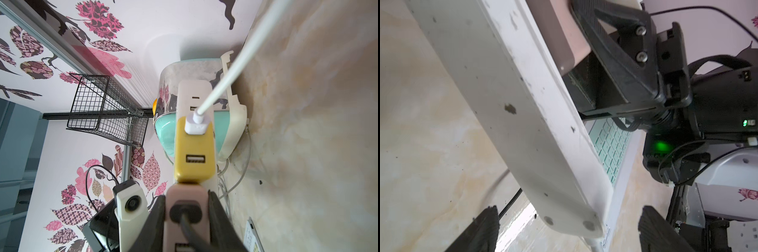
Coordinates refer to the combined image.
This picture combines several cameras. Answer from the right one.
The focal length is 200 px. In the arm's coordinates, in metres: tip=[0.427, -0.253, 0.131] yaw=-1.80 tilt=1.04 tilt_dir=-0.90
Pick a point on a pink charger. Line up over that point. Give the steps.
Pink charger: pixel (557, 29)
Spot straight below the gripper: (467, 196)
Gap right in the picture ≈ -0.010 m, after correcting for the viewing angle (in raw pixels, the point is right of the landing spot)
Gap up in the picture ≈ 0.091 m
Picture right, in the arm's axes = (cos(yaw), sin(yaw)) = (cos(-1.80), sin(-1.80)) = (-0.227, -0.974)
Picture up, in the arm's axes = (-sin(yaw), cos(yaw)) = (0.974, -0.227)
Move = gap right × picture right + gap up × picture up = -0.010 × (-0.227, -0.974) + 0.091 × (0.974, -0.227) = (0.091, -0.011) m
Target = tip + move = (0.427, -0.253) + (0.091, -0.011) = (0.518, -0.264) m
Length of the move = √(0.091² + (-0.011)²) = 0.092 m
Already lined up (within 0.02 m)? 0.092 ≥ 0.02, so no
